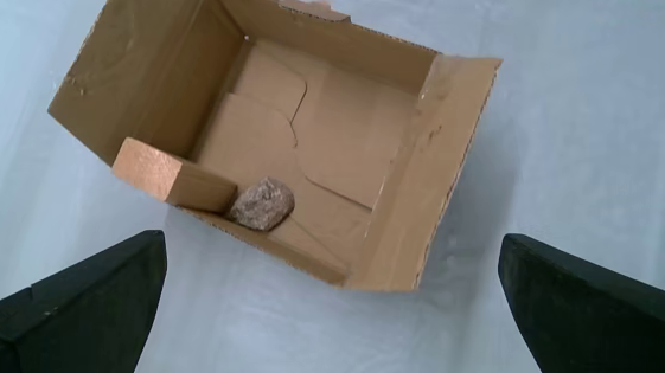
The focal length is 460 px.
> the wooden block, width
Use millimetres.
37
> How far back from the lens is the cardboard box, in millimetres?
504
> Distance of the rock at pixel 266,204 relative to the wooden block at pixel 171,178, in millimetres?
112
